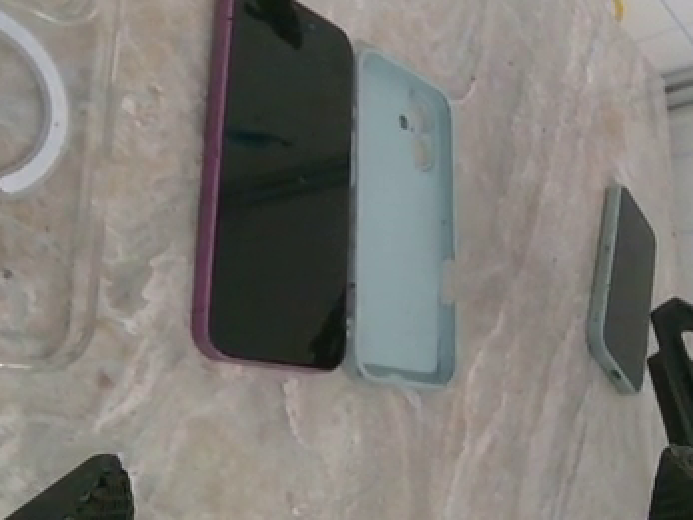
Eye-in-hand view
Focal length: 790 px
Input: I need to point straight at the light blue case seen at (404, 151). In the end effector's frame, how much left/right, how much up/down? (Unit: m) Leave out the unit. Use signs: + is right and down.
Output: 0.009, 0.071
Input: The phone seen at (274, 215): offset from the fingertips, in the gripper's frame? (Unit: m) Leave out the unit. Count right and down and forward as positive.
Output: -0.042, 0.057, 0.189
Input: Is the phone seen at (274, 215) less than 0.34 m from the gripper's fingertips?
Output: yes
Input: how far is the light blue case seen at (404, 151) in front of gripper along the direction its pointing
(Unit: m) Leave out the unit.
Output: 0.285
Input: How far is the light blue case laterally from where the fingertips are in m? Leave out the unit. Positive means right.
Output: 0.009
